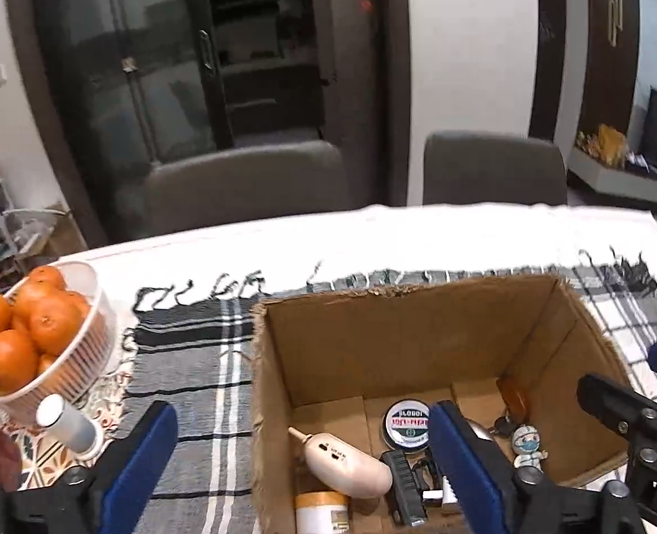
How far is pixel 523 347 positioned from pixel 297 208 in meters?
0.434

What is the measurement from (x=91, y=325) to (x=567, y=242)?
2.444ft

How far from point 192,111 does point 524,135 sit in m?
1.469

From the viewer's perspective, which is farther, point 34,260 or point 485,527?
point 34,260

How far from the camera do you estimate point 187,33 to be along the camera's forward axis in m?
1.053

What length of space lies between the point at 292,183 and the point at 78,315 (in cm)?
40.0

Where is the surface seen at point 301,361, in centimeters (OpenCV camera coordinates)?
(-2.0, 7.3, 26.0)

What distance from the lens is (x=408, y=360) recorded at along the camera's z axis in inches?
10.87

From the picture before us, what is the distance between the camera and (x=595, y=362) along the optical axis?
0.616 feet

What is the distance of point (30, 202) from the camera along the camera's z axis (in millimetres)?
1221

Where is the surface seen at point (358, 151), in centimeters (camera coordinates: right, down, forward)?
(14.9, -56.3, 161.8)

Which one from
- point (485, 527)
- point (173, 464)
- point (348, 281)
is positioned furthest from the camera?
point (348, 281)

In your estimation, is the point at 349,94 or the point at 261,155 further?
the point at 349,94

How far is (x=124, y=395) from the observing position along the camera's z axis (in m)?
0.327

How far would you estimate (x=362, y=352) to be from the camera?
0.862 ft

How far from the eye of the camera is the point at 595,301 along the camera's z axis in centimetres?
41.0

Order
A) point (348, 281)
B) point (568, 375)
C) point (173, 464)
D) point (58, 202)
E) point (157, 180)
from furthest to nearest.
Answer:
point (58, 202), point (157, 180), point (348, 281), point (173, 464), point (568, 375)

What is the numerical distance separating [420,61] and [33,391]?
145.6 cm

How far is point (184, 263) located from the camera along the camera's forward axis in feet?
1.688

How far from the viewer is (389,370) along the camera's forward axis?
28.5 cm

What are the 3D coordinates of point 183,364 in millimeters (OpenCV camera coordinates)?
(-166, 109, 362)

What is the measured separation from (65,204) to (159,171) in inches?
46.88
